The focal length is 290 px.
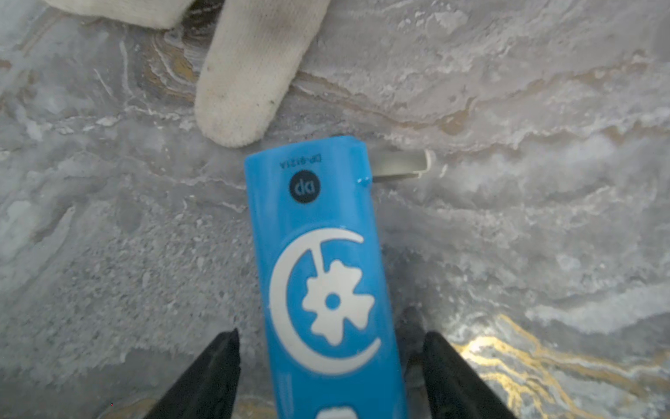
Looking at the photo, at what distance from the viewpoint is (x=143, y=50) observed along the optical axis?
4.02 inches

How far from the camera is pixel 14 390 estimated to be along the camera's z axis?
115 millimetres

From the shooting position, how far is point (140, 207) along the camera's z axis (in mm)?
106

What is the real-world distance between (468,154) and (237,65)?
0.082 meters

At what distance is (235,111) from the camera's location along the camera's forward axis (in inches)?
3.80

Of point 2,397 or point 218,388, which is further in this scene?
point 2,397

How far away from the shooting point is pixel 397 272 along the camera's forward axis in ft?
0.331

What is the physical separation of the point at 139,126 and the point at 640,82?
0.170 metres

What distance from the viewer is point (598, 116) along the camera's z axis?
0.093 metres

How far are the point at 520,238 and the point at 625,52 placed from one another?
0.212 feet

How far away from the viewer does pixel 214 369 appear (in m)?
0.084

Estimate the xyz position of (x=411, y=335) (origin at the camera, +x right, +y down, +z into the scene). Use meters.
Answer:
(0.026, 0.039, 0.102)

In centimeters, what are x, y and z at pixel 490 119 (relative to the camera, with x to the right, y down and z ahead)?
(5.1, -2.8, 9.5)

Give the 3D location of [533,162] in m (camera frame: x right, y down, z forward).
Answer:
(0.065, -0.015, 0.095)

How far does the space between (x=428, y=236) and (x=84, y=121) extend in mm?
131

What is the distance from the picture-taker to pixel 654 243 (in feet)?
0.310

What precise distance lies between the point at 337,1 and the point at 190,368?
0.114m

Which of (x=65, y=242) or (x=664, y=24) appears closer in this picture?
(x=664, y=24)

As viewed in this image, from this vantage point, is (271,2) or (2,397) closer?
(271,2)

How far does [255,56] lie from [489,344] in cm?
11.8

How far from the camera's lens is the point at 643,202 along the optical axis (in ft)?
0.307
